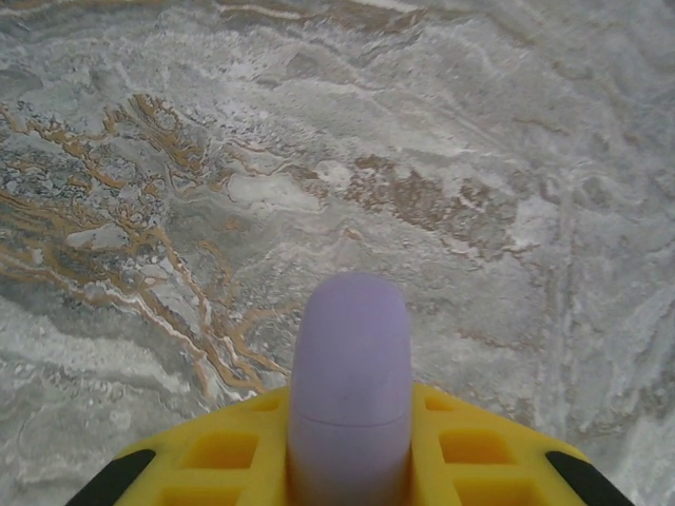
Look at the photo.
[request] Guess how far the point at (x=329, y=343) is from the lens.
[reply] Approx. 6.4 cm.
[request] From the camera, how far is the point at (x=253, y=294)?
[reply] Approx. 15.7 cm.
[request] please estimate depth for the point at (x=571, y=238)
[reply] Approx. 28.2 cm.
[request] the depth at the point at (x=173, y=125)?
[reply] Approx. 14.5 cm.
